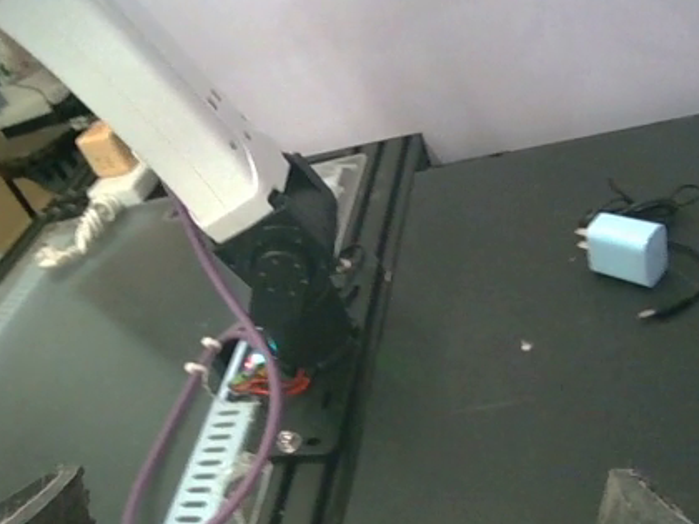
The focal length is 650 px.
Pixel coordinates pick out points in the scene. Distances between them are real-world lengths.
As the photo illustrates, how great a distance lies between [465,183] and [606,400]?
283 millimetres

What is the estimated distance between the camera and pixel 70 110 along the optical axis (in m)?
1.268

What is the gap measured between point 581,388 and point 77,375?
1.471ft

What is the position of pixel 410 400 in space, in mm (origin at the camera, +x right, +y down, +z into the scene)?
(42, 95, 449)

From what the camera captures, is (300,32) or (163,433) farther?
(300,32)

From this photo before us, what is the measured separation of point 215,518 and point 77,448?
0.185m

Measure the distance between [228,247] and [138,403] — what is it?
0.210 metres

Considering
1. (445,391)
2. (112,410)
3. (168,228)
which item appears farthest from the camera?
(168,228)

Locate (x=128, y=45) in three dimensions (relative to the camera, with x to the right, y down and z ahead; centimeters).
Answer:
(-11.7, -11.5, 34.4)

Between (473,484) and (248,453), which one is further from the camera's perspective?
(248,453)

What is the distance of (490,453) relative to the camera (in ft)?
1.297

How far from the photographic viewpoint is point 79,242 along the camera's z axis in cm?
78.5

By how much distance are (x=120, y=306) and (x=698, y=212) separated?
53.6cm

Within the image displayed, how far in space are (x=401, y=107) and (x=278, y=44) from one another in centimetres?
14.8

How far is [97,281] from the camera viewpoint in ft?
2.386

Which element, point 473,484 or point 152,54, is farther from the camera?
point 473,484

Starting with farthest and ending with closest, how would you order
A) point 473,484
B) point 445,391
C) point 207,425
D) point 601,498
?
point 207,425, point 445,391, point 473,484, point 601,498

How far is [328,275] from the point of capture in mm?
432

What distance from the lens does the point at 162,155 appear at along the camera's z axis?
0.380 meters

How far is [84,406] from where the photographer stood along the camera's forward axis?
564 millimetres

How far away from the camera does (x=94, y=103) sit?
14.19 inches

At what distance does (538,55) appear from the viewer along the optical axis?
64.8cm

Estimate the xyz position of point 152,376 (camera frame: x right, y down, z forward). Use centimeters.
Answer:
(-17.3, 10.1, 56.4)
